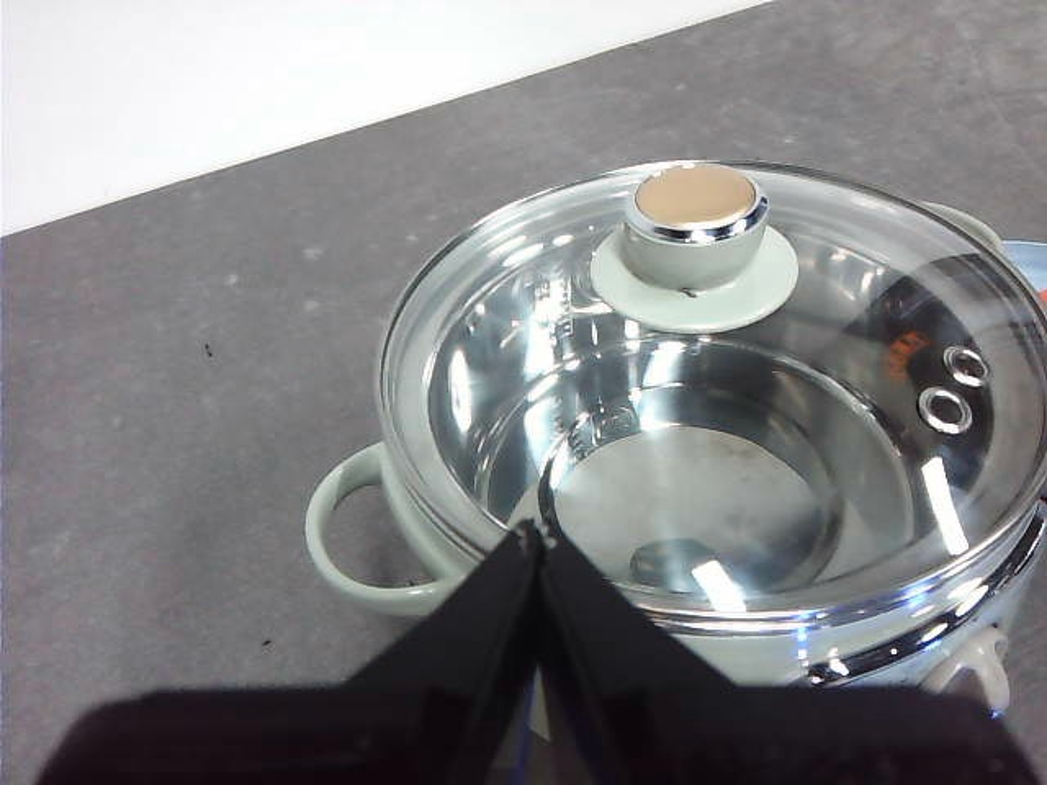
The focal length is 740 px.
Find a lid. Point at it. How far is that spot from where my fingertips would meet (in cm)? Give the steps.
Where the fingertips would meet: pixel (535, 543), depth ≈ 13.3 cm
Lid: pixel (764, 372), depth ≈ 35.2 cm
Ahead = object depth - fingertip depth = 35.2 - 13.3 = 21.9 cm
Right of the fingertips ≈ 10.9 cm
Down from the fingertips ≈ -3.7 cm
Straight-line distance = √(ahead² + right² + down²) = √(21.9² + 10.9² + (-3.7)²) = 24.7 cm
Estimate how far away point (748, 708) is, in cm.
5.5
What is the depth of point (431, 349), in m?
0.311
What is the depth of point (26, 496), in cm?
44.8
